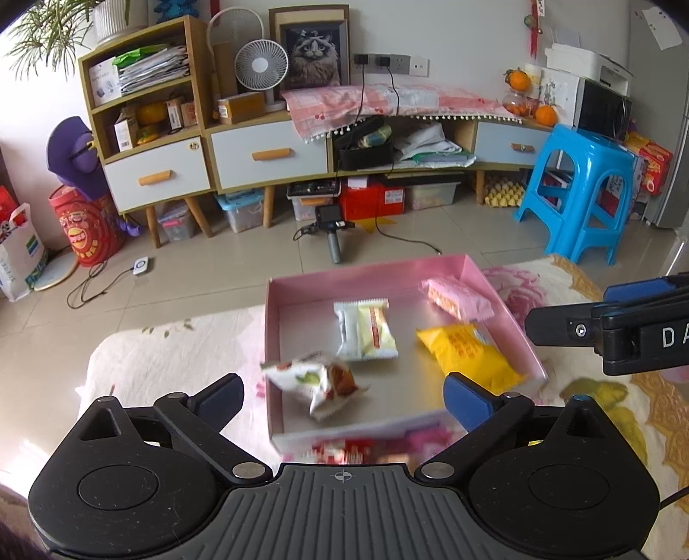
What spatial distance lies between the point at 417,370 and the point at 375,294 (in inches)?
4.63

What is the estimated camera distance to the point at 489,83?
1110mm

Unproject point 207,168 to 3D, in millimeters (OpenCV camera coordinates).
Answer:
(-432, -358, 913)

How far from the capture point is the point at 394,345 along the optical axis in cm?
31.4

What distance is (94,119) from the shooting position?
695mm

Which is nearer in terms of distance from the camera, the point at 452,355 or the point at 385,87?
the point at 452,355

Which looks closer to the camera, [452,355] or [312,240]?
[452,355]

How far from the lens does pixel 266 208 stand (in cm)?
108.6

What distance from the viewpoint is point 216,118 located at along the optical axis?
87.9 cm

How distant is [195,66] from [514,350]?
100.5 cm

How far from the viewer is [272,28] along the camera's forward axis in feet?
2.790

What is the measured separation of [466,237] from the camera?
1.070m

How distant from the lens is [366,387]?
0.293 m

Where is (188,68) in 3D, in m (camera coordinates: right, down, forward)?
(-0.446, -0.617, 0.699)

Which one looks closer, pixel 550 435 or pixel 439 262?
pixel 550 435

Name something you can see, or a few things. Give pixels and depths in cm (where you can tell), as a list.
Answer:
- blurred white printed packet (316, 381): 24.8 cm
- blurred red-and-white packet (357, 450): 22.2 cm
- pink tray (275, 345)
- blue stool (582, 193): 81.0 cm
- white-and-yellow packet (366, 332): 32.9 cm
- pink packet (457, 297): 31.7 cm

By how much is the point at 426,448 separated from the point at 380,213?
3.246 ft

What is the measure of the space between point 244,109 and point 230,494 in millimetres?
1009
